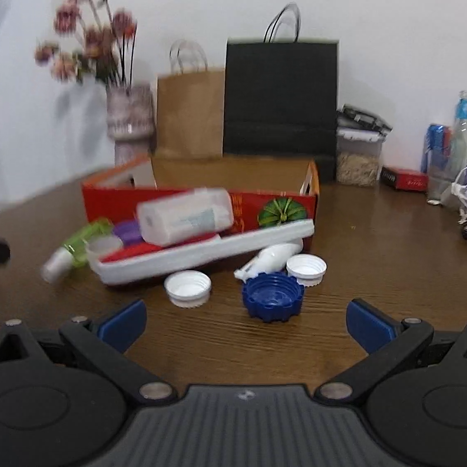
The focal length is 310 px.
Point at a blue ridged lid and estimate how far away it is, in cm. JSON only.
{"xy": [270, 296], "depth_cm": 25.9}
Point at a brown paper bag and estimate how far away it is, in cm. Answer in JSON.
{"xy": [190, 99], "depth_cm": 71.0}
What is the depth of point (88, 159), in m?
0.913
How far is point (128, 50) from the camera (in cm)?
74.0
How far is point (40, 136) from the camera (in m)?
0.928
